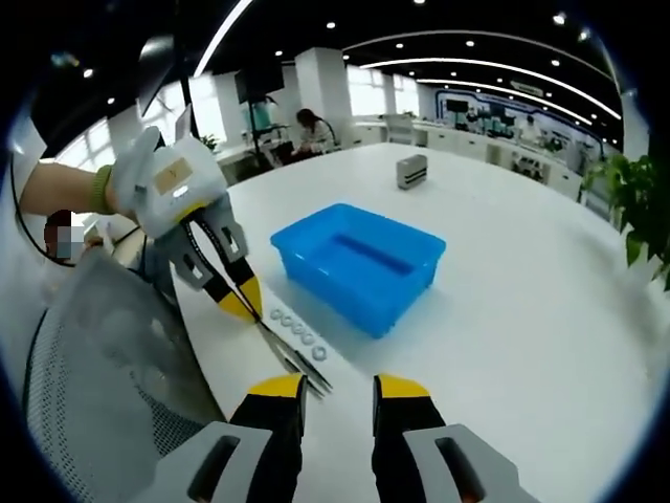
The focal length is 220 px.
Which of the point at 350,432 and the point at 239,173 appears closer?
the point at 350,432

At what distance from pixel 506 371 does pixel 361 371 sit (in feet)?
0.454

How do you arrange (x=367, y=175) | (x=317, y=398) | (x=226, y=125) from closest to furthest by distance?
(x=317, y=398), (x=367, y=175), (x=226, y=125)

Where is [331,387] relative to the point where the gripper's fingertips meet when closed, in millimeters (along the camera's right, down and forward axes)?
(-9, 34, 36)

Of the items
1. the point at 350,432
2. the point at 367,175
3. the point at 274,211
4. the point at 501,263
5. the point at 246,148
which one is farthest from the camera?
the point at 246,148

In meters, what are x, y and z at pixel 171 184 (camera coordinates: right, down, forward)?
(-0.104, -0.053, 0.102)

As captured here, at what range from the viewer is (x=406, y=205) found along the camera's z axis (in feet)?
1.334

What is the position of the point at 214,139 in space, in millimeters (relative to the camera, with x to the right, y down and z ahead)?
(-1757, -1838, 2387)

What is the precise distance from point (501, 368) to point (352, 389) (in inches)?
5.55

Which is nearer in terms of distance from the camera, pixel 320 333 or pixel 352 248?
pixel 320 333

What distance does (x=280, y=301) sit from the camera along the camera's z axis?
245mm

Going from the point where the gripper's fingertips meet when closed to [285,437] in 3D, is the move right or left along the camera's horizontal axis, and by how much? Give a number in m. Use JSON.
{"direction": "left", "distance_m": 0.021}

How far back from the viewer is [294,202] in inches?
18.32

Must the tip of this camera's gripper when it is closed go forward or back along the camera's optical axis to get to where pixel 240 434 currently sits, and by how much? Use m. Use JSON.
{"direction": "back", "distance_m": 0.075}

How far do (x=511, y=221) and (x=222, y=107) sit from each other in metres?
4.689

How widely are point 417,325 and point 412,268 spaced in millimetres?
75

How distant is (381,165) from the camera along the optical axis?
669mm

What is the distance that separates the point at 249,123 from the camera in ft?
4.935

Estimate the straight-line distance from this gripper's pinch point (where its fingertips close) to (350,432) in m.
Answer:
0.060

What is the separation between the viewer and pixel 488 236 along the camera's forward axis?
1.012 feet

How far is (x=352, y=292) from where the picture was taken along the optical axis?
176mm

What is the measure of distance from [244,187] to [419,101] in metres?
6.348

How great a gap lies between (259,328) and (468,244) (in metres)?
0.309

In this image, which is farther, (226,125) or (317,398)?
(226,125)

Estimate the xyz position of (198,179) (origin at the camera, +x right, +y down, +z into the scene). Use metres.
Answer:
(-0.090, -0.058, 0.114)

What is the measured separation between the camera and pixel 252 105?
1386 mm

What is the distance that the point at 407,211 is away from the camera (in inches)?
15.32
